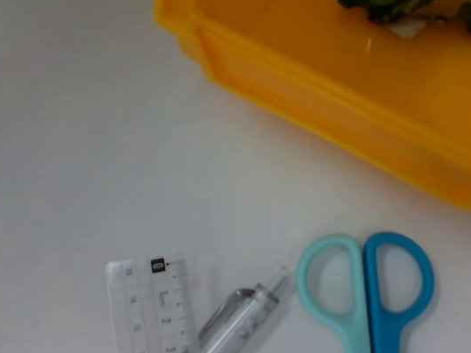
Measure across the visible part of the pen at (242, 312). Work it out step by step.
Real size ≈ 1.7 cm
Edge pixels: (227, 297), (258, 328)
Size in pixels = √((258 − 227)² + (328 − 297)²) = 44 px
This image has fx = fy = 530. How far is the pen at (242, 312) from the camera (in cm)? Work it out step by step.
Distance from the camera = focal length × real size / size in pixels = 530 × 1.7 / 44 = 20.5 cm
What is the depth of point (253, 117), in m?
0.237
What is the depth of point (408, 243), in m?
0.219
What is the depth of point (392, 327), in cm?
20.9
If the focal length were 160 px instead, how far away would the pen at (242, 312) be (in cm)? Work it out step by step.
Distance from the camera = focal length × real size / size in pixels = 160 × 1.7 / 44 = 6.2 cm
